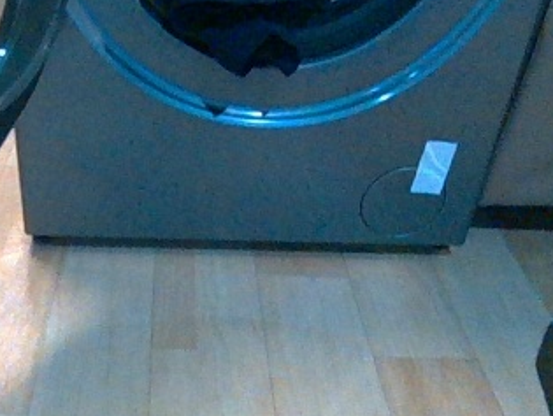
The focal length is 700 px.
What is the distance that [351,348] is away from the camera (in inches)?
35.90

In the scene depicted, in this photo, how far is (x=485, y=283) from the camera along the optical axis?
105.5 centimetres

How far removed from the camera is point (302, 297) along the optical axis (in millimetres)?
977

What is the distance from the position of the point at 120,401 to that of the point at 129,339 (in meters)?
0.096

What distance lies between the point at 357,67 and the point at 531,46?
21.8cm

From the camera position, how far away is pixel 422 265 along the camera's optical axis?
1.067m

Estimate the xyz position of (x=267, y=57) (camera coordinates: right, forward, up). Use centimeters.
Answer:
(-1.2, 85.9, 18.4)

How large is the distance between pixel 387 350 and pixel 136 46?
0.495m

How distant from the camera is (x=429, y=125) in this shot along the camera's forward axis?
950 millimetres

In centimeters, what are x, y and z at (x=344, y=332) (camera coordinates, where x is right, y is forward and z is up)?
(8.7, 93.1, -16.2)

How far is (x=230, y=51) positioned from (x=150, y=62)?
10.3 cm

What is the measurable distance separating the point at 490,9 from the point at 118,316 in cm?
59.4

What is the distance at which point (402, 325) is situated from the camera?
95.9cm

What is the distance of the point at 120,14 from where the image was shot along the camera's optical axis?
81.7 centimetres

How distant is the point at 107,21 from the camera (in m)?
0.818

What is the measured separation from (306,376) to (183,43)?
17.04 inches

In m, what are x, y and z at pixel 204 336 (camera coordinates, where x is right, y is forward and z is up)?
(-0.093, 0.890, -0.163)

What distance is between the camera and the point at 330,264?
3.424 feet
